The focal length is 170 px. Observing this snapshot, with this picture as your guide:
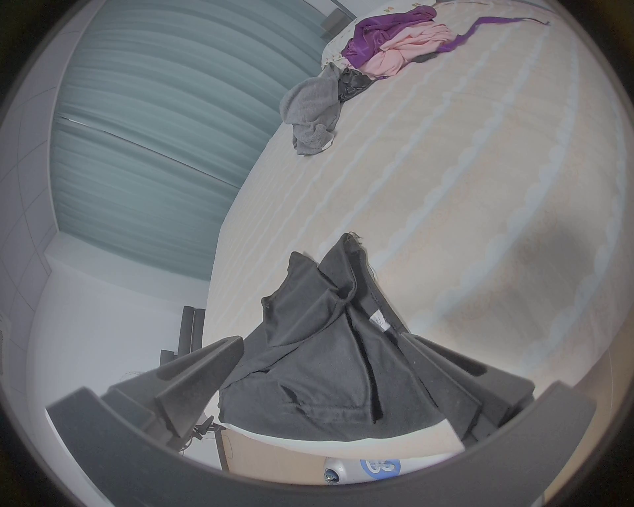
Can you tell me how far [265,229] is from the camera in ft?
1.502

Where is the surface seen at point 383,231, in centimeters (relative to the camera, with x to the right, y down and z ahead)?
(7.3, -2.4, 17.9)

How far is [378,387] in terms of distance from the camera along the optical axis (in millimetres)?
121

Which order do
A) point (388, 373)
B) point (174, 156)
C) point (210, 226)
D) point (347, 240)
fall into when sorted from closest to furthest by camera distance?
point (388, 373) < point (347, 240) < point (174, 156) < point (210, 226)

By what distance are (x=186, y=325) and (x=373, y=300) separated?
2541 mm

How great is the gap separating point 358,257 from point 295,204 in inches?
8.89

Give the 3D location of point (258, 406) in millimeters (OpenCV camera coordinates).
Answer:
(-105, 275, 236)

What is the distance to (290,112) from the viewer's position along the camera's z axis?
13.52 inches

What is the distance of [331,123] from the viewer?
0.344m

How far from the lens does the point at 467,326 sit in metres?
0.095

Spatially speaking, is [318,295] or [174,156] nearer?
[318,295]

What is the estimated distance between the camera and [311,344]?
192mm

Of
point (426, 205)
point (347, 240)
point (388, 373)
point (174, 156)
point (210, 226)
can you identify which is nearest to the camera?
point (388, 373)

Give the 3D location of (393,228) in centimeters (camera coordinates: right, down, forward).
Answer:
(8.1, -2.6, 17.0)

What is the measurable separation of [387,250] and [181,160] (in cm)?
181.9

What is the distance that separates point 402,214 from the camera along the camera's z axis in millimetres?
166

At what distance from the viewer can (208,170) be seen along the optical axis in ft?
4.328

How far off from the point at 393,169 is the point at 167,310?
2.798 metres

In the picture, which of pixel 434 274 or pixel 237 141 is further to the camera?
pixel 237 141

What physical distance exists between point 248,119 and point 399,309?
1.636 meters

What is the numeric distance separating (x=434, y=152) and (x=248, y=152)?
159.3cm

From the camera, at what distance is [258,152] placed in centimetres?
135.3

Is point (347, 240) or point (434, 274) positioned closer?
point (434, 274)
